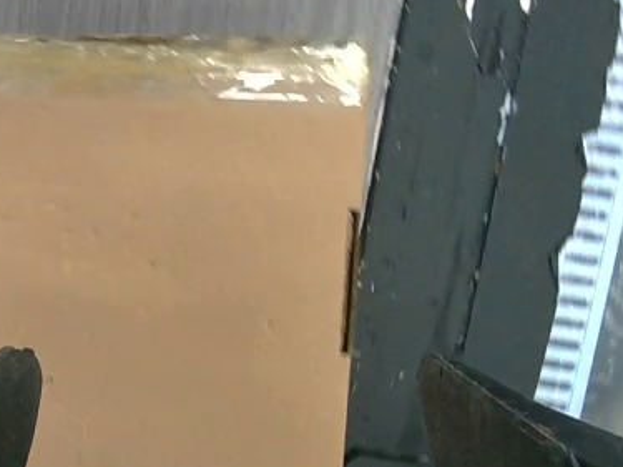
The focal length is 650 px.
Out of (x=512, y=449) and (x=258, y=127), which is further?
(x=258, y=127)

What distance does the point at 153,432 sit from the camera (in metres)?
0.264

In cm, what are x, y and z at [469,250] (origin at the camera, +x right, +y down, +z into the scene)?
(7.9, 0.9, 33.8)

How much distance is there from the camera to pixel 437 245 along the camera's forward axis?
33.7cm

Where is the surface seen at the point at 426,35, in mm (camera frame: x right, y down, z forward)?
(55, -96, 334)

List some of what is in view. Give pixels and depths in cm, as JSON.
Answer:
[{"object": "box", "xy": [42, 246], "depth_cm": 25.9}]

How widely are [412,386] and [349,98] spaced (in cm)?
15.4

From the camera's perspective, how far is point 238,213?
265 mm

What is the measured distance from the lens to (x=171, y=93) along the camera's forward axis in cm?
26.1

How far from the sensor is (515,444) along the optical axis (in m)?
0.100

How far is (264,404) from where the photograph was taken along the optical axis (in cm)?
26.8

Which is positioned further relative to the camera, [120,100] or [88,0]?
[88,0]

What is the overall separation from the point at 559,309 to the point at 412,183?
0.323 feet

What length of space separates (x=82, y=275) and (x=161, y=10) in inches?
5.54

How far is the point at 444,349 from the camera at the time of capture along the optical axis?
338 mm

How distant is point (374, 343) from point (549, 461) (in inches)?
9.74

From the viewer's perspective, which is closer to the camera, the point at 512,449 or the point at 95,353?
the point at 512,449

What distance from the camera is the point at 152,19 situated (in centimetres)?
32.0
